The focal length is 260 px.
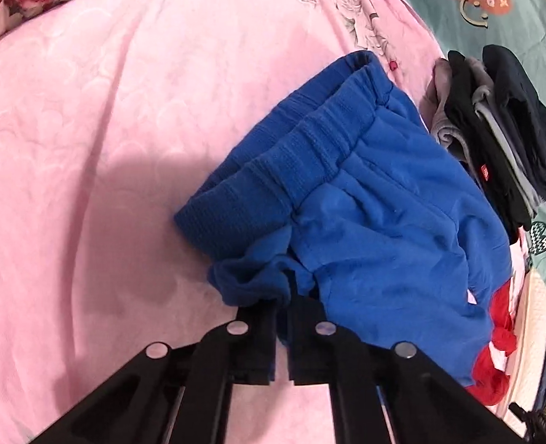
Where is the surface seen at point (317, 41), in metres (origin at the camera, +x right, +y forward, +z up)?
(0.042, 0.199, 0.169)

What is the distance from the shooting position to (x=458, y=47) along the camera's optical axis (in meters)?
0.346

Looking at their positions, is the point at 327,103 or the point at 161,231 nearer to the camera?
the point at 161,231

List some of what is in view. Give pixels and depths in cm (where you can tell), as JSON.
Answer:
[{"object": "teal sheet", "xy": [531, 6]}, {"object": "pants", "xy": [379, 218], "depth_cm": 13.9}, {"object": "pink bed sheet", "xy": [88, 154], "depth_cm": 9.3}]

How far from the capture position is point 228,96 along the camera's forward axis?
0.457 ft

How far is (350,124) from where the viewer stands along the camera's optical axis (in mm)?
144

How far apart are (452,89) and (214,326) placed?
1.063 ft

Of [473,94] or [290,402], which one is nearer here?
[290,402]

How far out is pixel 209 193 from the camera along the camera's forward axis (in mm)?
111

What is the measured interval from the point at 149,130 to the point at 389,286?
6.13 inches

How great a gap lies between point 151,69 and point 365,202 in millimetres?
143

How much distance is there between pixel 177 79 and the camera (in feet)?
0.407

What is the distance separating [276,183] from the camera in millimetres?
121

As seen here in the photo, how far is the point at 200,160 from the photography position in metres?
0.124

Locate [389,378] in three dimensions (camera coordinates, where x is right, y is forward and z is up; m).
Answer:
(0.032, 0.058, -0.045)

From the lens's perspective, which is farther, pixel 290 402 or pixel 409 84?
pixel 409 84

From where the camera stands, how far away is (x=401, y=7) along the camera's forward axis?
302mm
